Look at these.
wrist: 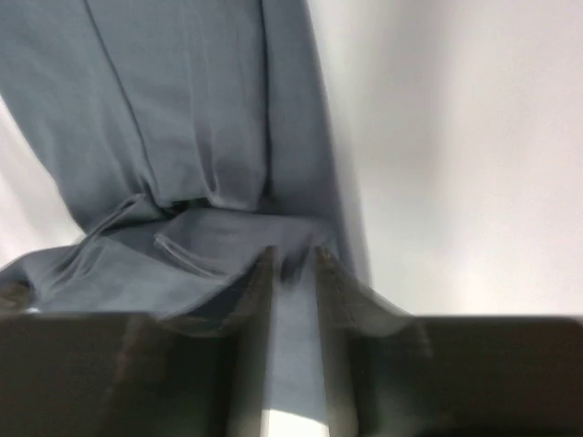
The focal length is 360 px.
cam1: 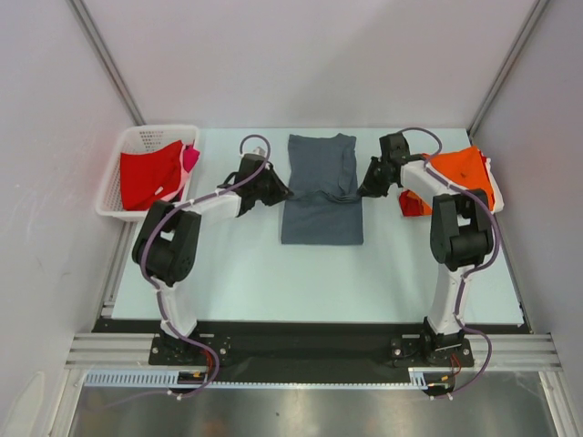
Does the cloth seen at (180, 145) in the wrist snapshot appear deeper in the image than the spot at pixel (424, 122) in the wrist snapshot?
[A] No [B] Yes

[B] Yes

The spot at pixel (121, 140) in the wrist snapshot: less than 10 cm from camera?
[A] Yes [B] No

[B] No

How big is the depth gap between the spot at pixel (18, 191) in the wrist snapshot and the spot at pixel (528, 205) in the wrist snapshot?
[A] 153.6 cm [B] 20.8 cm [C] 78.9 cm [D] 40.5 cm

[B] 20.8 cm

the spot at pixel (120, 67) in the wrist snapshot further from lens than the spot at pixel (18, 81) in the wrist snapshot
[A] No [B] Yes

[A] No

